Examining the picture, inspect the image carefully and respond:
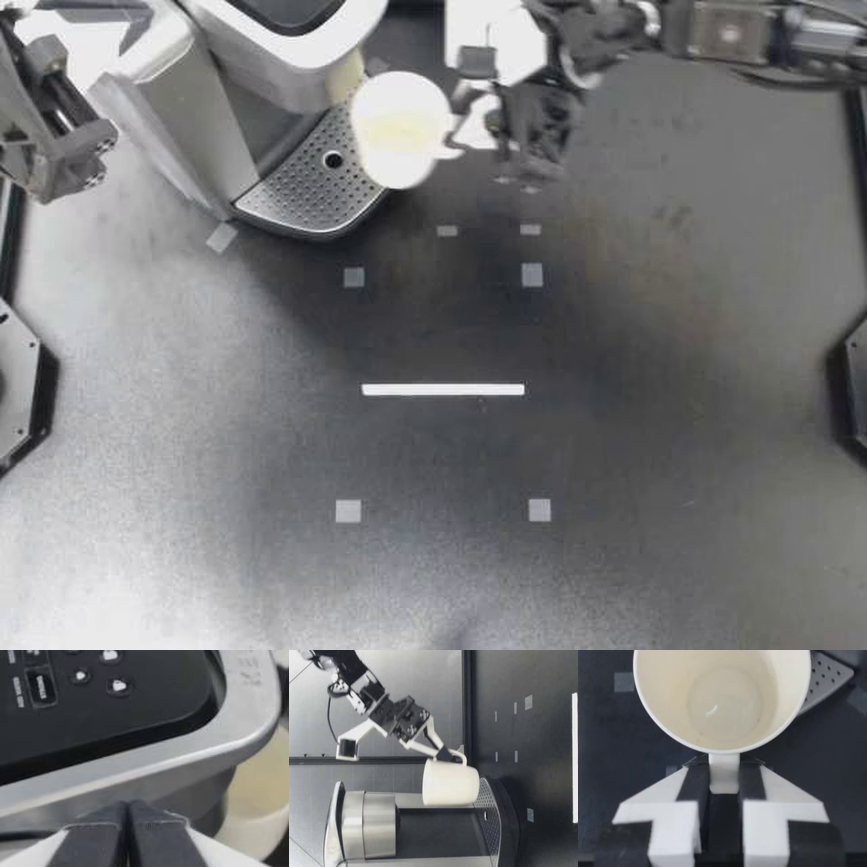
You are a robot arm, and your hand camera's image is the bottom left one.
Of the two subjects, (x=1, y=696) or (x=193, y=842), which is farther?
(x=1, y=696)

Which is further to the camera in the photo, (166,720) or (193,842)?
(166,720)

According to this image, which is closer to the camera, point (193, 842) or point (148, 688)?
point (193, 842)

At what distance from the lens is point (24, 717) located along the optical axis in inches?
9.50

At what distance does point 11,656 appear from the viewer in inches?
10.11

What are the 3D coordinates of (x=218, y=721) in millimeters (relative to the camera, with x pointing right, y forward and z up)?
(28, 246, 14)

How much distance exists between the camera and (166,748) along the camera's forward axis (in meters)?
0.238

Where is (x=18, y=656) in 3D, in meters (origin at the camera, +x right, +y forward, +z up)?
(-0.049, 0.257, 0.040)

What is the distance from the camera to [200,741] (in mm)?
241

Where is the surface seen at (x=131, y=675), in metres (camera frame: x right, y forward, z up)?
(-0.005, 0.251, 0.032)

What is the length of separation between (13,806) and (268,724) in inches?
3.86

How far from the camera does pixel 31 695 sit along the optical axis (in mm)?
246

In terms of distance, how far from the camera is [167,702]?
0.804ft

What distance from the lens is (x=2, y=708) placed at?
24.4cm

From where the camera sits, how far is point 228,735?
242 millimetres

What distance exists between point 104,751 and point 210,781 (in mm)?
49

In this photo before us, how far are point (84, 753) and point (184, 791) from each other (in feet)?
0.150

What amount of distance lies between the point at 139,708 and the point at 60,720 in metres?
0.029

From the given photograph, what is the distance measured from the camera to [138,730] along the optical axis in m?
0.238

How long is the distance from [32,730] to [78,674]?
3.0 centimetres

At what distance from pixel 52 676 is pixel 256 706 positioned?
0.078m
